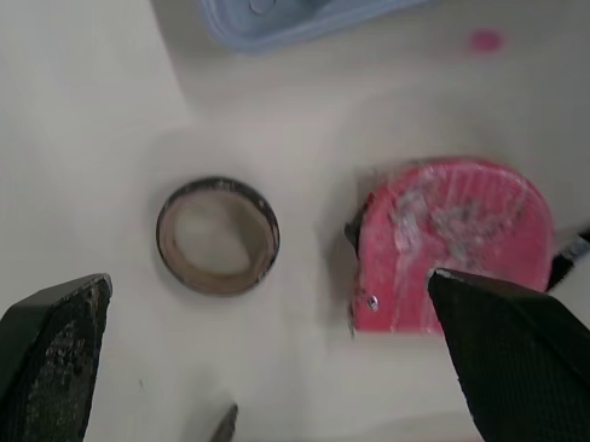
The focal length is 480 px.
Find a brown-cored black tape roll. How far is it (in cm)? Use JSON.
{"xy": [204, 281], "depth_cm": 16.7}
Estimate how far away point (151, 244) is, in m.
0.168
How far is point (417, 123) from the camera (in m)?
0.147
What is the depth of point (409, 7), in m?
0.134
